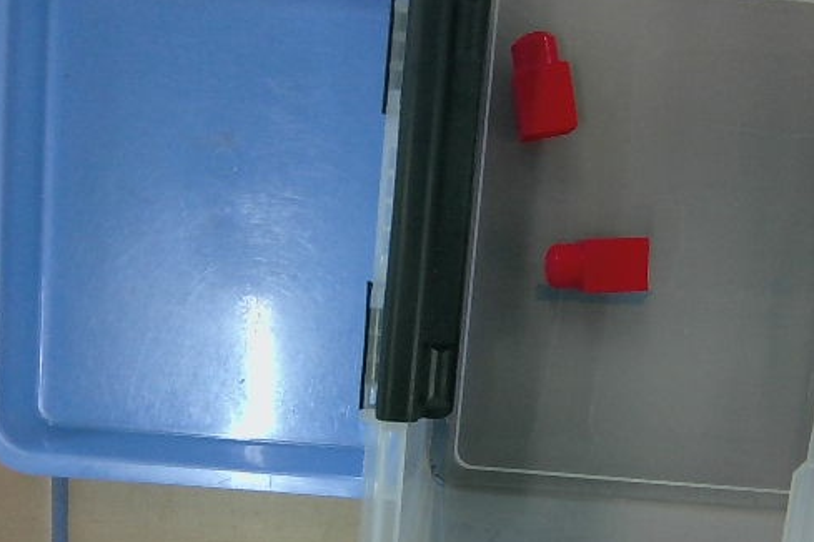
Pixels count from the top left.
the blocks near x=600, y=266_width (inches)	1.2
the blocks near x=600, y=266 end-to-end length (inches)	2.4
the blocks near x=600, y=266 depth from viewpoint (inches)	17.3
